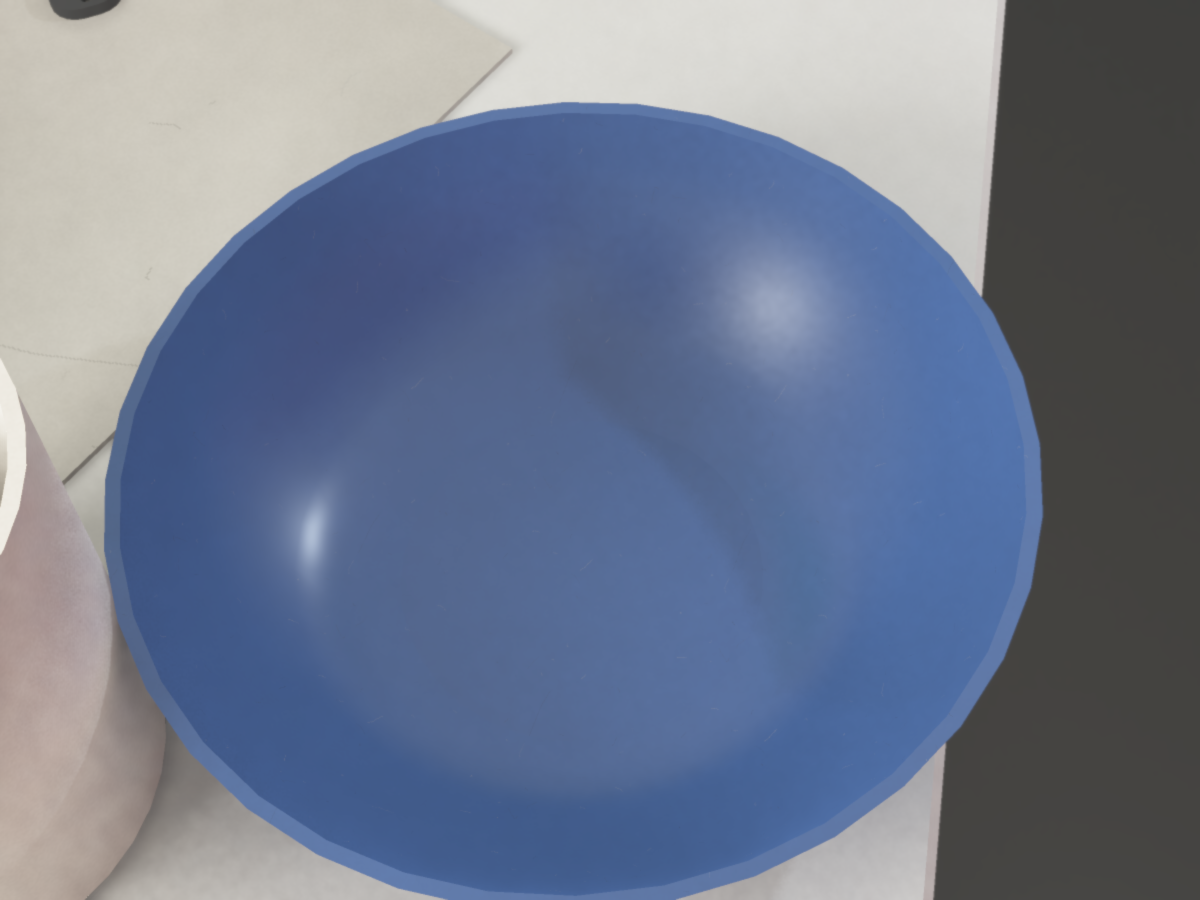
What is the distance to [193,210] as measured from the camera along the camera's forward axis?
1.678 ft

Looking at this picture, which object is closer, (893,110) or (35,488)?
(35,488)

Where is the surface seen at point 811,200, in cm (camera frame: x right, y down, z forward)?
(4.4, -5.2, 45.4)

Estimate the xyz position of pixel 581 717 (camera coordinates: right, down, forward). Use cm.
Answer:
(-0.4, 5.3, 43.7)

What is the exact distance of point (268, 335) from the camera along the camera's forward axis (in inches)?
17.89

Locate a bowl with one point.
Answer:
[573,505]

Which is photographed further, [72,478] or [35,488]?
[72,478]

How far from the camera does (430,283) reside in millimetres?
471

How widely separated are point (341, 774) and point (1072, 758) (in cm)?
72.2

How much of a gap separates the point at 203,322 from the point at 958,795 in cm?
70.1

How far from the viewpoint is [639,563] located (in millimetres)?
455

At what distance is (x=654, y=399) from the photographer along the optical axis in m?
0.475

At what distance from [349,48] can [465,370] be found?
0.106 m

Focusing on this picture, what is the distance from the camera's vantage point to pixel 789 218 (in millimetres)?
459

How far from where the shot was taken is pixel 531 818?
41.8 centimetres

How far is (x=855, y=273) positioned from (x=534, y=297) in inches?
2.80

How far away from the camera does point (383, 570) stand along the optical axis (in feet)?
1.496

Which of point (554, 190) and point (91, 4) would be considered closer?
point (554, 190)
